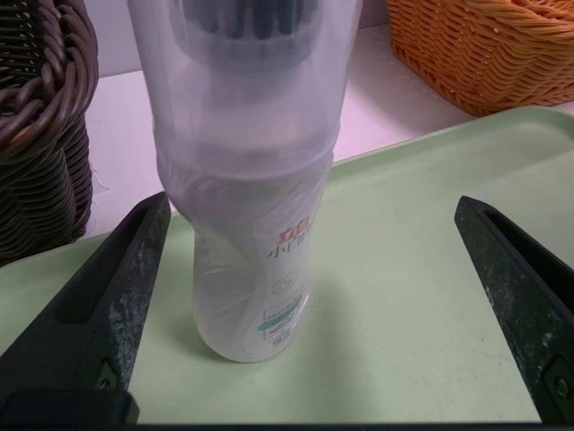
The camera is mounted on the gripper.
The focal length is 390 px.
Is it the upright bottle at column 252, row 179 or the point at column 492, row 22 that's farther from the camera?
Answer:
The point at column 492, row 22
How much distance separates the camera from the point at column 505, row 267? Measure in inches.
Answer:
About 3.7 in
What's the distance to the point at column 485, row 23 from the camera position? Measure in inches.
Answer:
About 8.8 in
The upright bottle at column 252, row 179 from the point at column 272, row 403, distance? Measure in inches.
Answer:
About 4.5 in
